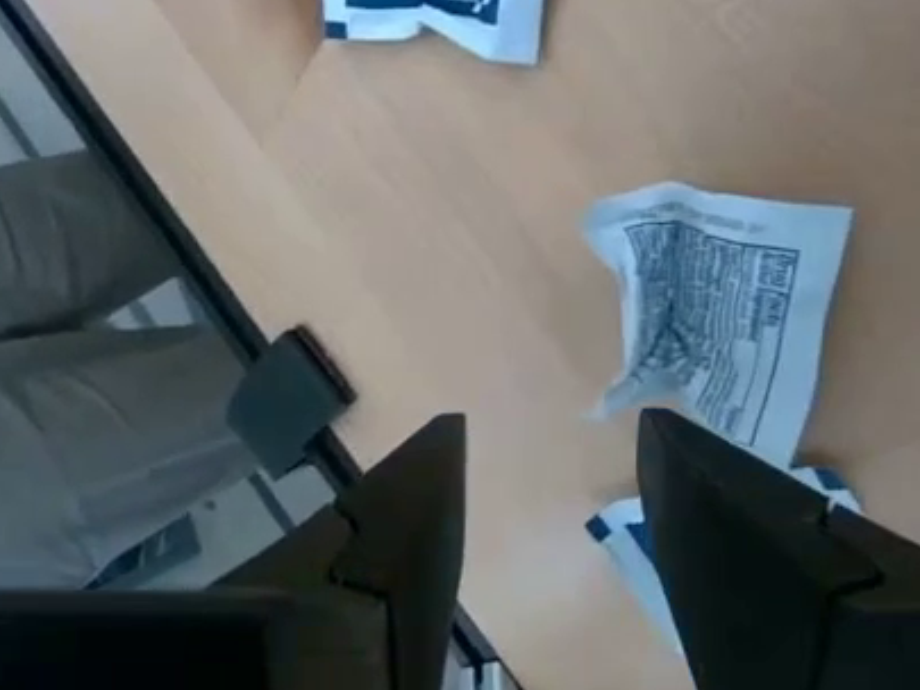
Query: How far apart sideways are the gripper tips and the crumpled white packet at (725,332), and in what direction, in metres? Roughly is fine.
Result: Right by 0.03 m.
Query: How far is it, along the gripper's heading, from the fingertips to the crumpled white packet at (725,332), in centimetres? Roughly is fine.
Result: Roughly 1 cm.
